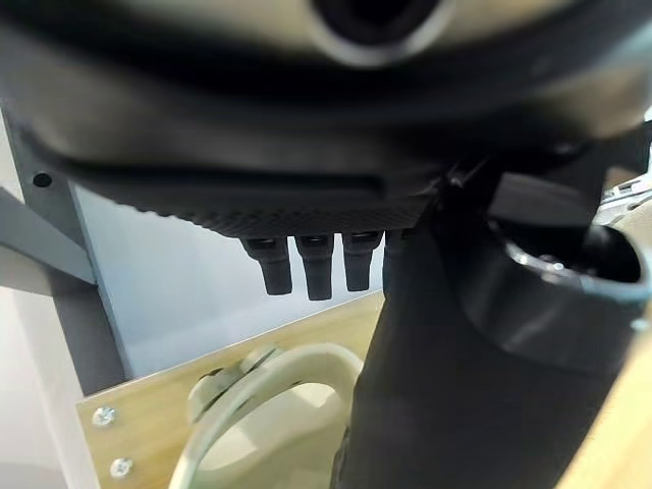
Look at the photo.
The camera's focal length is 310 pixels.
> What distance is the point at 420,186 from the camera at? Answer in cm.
about 6.5 centimetres
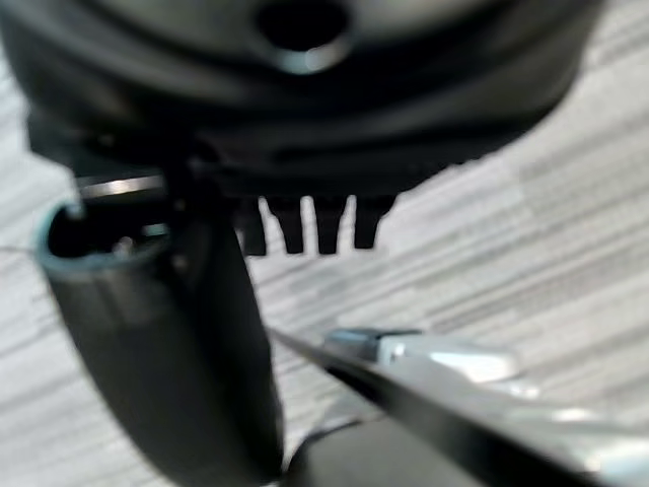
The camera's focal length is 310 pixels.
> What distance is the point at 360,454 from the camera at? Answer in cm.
about 9.2 centimetres
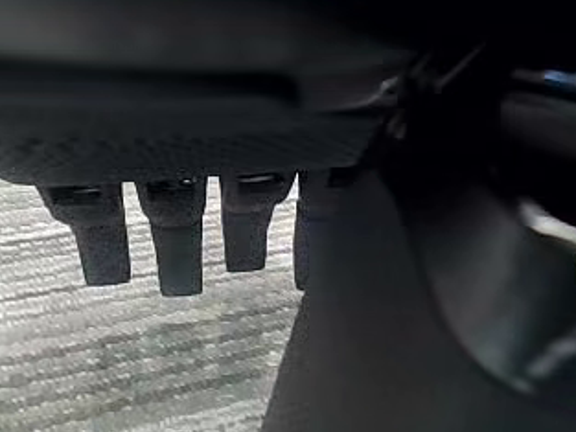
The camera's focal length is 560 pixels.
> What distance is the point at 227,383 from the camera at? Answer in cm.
about 19.2 centimetres
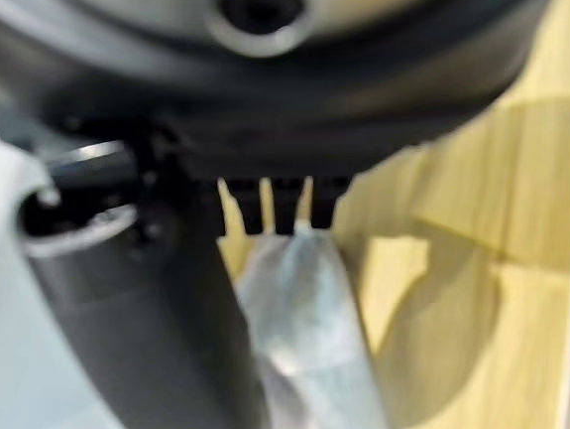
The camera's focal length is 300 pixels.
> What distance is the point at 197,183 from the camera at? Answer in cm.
about 7.4 centimetres
